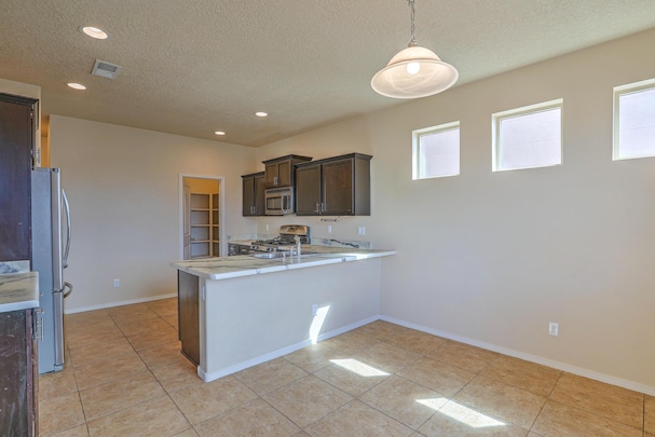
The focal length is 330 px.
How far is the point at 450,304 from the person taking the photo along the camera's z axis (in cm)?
358

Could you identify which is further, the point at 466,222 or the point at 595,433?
the point at 466,222

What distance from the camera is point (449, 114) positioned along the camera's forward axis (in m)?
3.59

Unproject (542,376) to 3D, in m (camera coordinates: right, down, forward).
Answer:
(1.81, 1.33, 2.74)

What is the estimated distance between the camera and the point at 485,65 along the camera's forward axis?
9.77ft

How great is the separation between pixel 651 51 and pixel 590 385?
260cm

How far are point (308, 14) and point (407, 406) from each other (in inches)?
110

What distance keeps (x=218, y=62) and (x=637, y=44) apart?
3342 millimetres

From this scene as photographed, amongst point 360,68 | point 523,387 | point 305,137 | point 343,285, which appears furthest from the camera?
point 305,137

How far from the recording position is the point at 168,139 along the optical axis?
17.5 ft

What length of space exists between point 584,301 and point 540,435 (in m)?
1.31

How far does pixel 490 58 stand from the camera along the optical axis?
2860mm

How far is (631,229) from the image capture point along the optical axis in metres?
2.54

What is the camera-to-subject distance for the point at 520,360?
303cm

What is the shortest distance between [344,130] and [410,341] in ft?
9.67

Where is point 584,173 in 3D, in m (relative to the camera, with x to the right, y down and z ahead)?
(2.15, -0.38, 2.74)

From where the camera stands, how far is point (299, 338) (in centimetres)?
332

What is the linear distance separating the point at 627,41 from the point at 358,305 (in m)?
3.43

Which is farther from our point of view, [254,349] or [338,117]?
[338,117]

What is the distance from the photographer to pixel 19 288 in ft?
6.07

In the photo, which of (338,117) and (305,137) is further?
(305,137)

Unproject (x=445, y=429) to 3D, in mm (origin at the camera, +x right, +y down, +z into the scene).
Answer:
(745, 1343, 2057)

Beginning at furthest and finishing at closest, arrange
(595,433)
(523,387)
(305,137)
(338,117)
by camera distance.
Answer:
1. (305,137)
2. (338,117)
3. (523,387)
4. (595,433)
